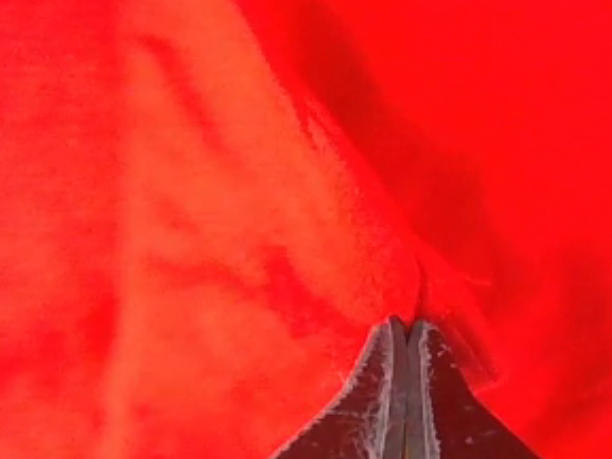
- For this image, determine the depth of point (243, 66). (in cm) Leave out the unit.
= 18.5
- Find the depth of point (262, 347). (in cm) Leave out the unit.
= 20.1
- What distance separates point (292, 281) from the camera in cm? Leave out the unit.
= 19.5
- the depth at point (438, 5) in cm? Leave out the unit.
= 17.8
- Tell me the distance from the camera to point (86, 49). (in cm) Leave out the unit.
= 18.9
- Judge whether point (66, 32) lies more than 10 cm away from the camera. (Y/N)
= Y
- In three-dimensional space, how far apart are point (66, 32) and point (262, 347) in cm? Leave out the unit.
= 8.3
